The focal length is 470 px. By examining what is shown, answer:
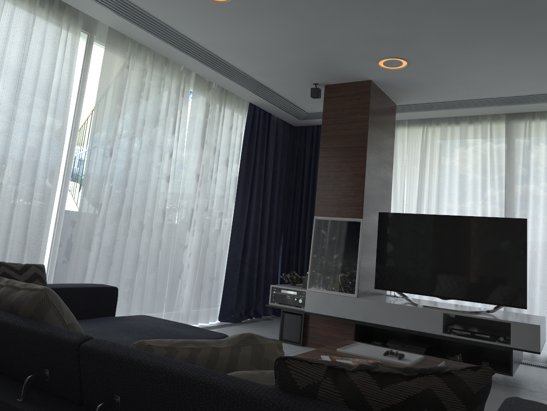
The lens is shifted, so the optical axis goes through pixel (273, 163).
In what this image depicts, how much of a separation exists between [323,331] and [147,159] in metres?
2.26

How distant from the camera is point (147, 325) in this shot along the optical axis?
9.63ft

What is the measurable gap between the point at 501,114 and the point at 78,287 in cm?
465

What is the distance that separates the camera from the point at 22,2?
347cm

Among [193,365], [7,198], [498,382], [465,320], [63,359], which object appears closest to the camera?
[193,365]

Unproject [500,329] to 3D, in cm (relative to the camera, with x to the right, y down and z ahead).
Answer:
(190, 139, 394)

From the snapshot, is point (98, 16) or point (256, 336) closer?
point (256, 336)

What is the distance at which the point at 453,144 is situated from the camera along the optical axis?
18.1 feet

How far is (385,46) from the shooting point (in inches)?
150

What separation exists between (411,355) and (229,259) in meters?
2.97

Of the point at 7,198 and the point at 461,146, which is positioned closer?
the point at 7,198

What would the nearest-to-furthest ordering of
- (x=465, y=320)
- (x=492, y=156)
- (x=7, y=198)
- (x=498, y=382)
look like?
(x=7, y=198), (x=498, y=382), (x=465, y=320), (x=492, y=156)

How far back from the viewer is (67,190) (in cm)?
381

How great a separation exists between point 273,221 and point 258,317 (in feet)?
3.91

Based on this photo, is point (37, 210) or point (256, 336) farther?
point (37, 210)

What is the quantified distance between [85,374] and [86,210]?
114 inches

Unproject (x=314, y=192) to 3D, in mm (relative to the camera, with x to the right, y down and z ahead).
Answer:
(552, 394, 6292)

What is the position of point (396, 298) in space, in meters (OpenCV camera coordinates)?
(1.19, 1.30, 4.55)

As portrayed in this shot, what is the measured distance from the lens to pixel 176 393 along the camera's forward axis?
3.23 feet

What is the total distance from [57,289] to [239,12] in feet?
7.41

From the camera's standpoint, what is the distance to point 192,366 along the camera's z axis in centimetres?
101

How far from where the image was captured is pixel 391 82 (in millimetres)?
4599

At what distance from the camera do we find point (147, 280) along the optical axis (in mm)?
4375
